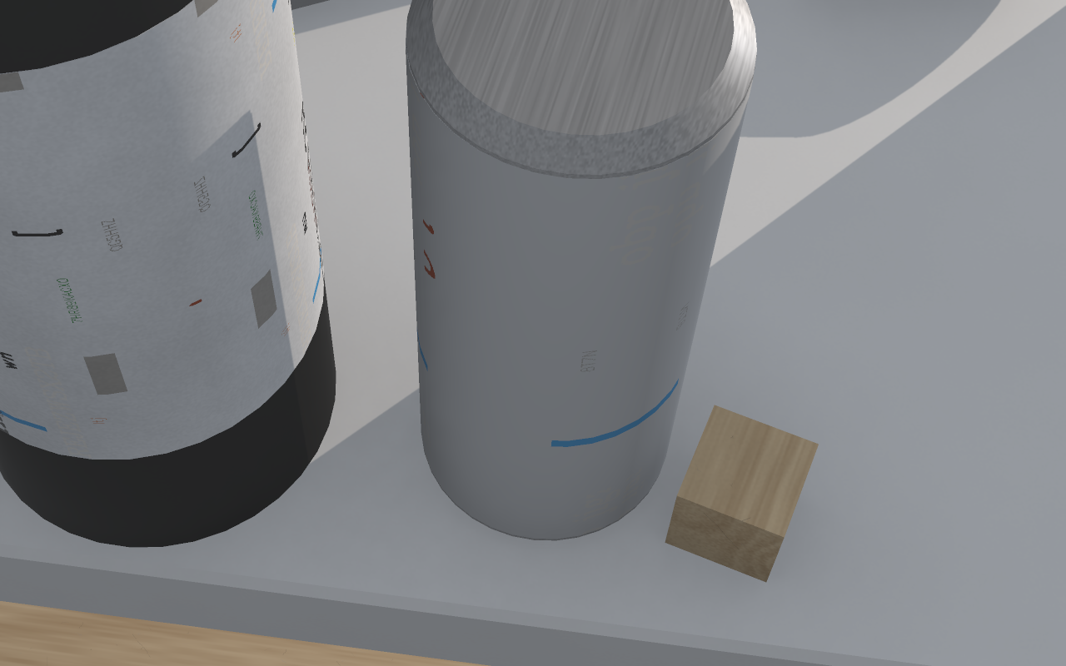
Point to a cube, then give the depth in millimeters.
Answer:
[739, 493], 334 millimeters

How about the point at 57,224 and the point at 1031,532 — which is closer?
the point at 57,224

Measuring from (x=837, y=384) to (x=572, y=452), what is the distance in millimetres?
86

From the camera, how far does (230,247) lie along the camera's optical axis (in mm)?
275

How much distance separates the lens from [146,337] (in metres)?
0.280

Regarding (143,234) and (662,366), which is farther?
(662,366)

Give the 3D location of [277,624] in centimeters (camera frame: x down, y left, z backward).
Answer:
(6.3, 5.5, -36.1)

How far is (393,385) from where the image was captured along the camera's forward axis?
14.55 inches

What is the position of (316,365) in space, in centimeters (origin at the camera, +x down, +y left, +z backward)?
(0.6, 4.4, -33.8)

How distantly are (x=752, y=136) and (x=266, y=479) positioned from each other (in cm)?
14.8

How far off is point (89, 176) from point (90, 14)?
3.2cm

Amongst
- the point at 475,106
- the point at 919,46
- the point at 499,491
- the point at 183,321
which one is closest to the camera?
the point at 475,106

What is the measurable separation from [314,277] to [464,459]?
46mm

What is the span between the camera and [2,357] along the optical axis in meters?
0.285

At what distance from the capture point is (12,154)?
0.767 ft

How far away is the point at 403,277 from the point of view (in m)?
0.384

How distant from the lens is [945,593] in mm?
349

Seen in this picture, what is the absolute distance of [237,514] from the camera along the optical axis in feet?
1.139
